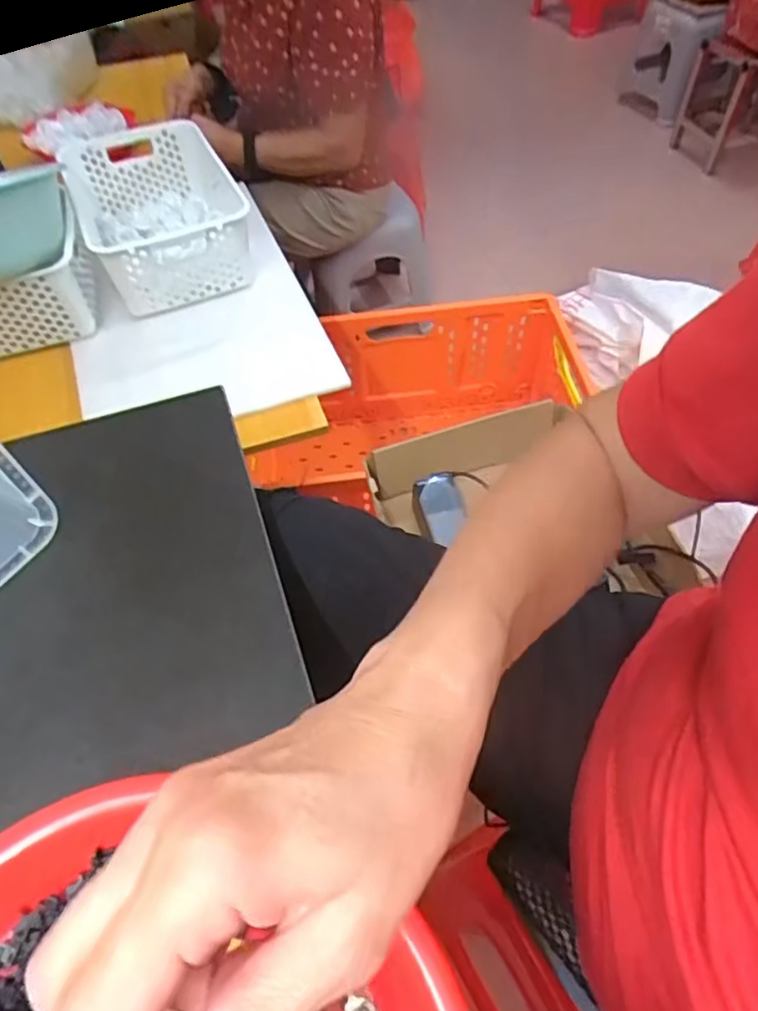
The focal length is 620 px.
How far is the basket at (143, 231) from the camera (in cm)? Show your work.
Edge pixels: (133, 128), (193, 305)
Actual span ≈ 27.7 cm
Apparent span = √((193 − 133)² + (305 − 128)²) = 187 px
Distance from the camera = focal length × actual span ÷ apparent span = 620 × 27.7 ÷ 187 = 91.8 cm
